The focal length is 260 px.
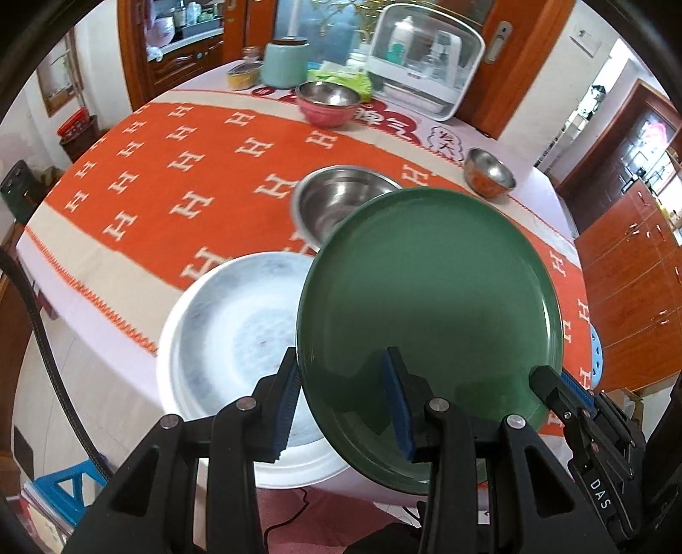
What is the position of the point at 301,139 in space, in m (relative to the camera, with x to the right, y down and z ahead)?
(-0.065, -0.255, 0.392)

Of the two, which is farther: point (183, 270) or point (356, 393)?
point (183, 270)

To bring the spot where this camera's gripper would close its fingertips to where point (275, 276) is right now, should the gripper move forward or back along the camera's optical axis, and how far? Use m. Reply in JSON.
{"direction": "forward", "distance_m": 0.128}

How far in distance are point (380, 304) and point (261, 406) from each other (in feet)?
0.261

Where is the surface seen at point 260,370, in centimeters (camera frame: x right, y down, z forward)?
(-7.1, 7.3, 22.3)

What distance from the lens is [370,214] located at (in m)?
0.135

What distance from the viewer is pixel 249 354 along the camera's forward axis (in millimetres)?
228

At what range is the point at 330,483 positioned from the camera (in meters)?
0.196

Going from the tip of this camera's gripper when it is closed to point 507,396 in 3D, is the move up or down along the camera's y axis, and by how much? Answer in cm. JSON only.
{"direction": "down", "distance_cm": 3.2}

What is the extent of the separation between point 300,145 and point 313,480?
17.78 inches

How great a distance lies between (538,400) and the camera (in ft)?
0.402

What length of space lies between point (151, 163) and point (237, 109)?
8.36 inches

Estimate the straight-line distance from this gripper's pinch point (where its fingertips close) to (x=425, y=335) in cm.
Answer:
4.8

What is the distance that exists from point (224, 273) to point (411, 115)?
585 mm

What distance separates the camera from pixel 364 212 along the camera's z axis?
13.3 centimetres

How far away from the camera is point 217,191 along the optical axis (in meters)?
0.313

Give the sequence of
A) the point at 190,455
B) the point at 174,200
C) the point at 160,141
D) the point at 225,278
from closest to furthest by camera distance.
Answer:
the point at 190,455
the point at 225,278
the point at 174,200
the point at 160,141

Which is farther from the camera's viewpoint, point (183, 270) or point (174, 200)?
point (174, 200)

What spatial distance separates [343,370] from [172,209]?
0.314 metres

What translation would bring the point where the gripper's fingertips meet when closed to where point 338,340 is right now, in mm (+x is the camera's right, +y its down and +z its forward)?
(0, -10, -5)

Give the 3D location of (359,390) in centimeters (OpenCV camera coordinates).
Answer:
(1.0, 5.0, 12.2)

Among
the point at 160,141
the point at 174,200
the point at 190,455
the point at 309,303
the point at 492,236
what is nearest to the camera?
the point at 190,455

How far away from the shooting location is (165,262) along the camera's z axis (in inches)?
10.04

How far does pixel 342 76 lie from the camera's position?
445 mm

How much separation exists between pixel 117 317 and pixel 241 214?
0.198 metres

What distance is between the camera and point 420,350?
0.134m

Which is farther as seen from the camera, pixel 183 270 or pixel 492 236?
pixel 183 270
